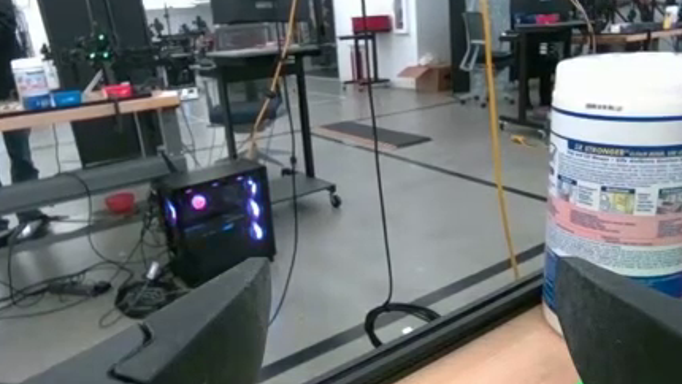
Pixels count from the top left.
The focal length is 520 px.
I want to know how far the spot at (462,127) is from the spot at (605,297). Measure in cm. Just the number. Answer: 395
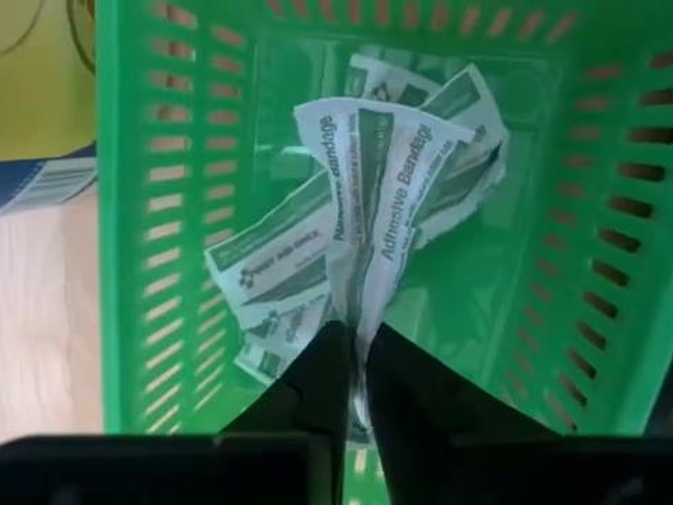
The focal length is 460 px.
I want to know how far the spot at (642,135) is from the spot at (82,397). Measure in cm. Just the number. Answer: 20
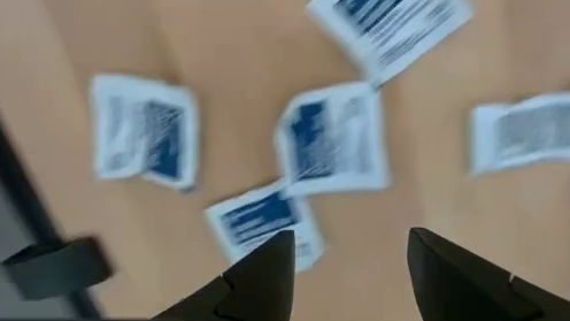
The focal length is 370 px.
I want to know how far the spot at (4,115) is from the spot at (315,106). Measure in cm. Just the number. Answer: 15
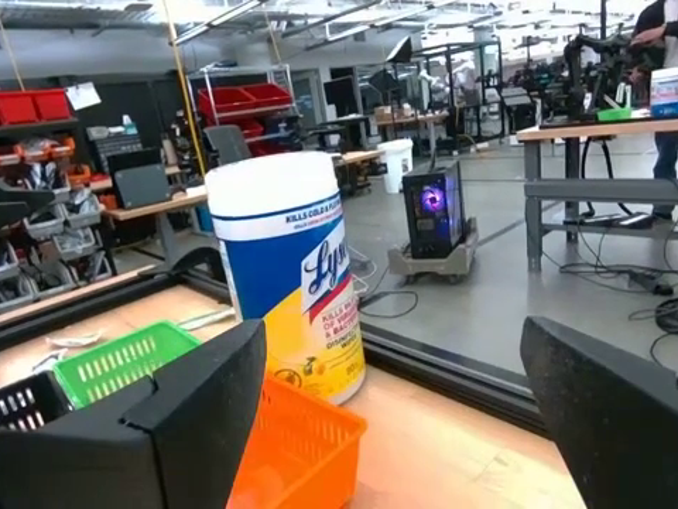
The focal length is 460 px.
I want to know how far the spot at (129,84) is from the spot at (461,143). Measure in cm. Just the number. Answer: 312
